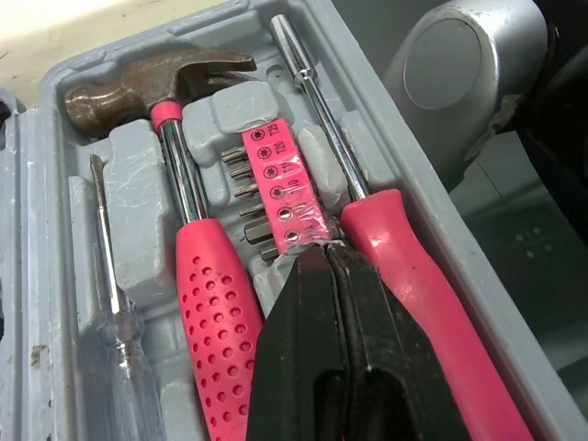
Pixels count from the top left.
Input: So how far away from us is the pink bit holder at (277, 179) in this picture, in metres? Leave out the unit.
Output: 0.108
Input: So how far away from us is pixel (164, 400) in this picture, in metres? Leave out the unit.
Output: 0.098
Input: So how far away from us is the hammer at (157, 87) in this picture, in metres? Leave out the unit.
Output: 0.129
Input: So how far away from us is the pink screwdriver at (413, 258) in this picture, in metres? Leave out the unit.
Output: 0.092
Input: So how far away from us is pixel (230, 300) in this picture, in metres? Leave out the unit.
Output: 0.097
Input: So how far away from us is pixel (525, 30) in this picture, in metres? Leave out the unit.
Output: 0.196
